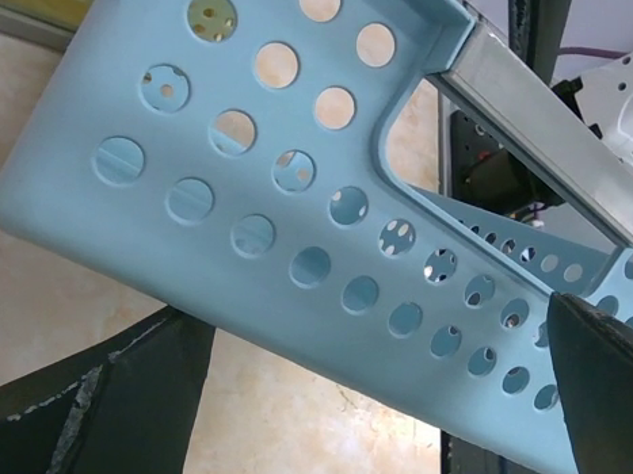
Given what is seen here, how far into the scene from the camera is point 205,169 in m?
0.114

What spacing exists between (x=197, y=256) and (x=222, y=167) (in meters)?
0.019

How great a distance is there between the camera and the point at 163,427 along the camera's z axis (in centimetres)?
11.9

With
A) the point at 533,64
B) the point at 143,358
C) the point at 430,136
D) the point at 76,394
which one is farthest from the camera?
the point at 430,136

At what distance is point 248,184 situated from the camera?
11.7 centimetres

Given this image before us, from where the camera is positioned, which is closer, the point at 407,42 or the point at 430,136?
the point at 407,42

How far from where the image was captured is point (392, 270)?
0.134 metres

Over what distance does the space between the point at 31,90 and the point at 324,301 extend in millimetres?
292

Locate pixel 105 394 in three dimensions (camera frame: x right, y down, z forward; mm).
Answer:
(-33, 25, 96)

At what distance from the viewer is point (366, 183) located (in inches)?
4.89

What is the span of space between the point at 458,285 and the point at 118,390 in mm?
80

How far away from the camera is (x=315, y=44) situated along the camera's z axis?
0.110 meters

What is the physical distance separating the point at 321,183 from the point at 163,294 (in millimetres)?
39

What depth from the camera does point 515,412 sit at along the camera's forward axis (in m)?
0.161

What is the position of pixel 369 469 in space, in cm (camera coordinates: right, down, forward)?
(3.6, 15.5, 38.8)

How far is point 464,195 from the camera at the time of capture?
0.551m

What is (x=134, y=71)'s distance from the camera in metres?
0.104

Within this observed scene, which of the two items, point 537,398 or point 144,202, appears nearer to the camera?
point 144,202

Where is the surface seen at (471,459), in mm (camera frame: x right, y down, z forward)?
(120, 173, 444)

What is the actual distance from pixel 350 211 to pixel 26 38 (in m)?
0.314

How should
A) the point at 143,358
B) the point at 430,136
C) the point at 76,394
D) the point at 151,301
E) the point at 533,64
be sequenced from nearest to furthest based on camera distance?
the point at 76,394
the point at 143,358
the point at 533,64
the point at 151,301
the point at 430,136

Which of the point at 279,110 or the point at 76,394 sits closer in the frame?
the point at 76,394

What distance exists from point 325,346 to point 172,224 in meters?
0.045
